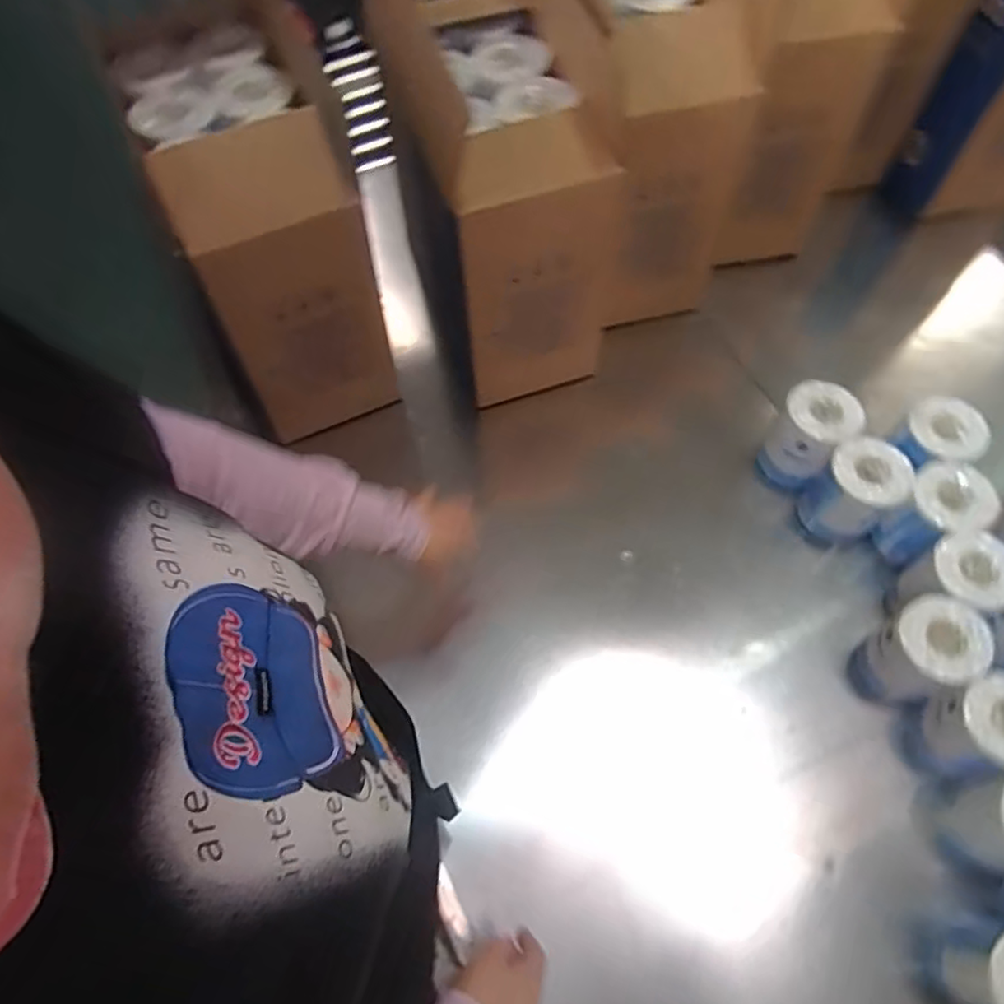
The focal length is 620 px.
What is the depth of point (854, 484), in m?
0.82
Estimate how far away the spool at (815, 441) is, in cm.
89.7
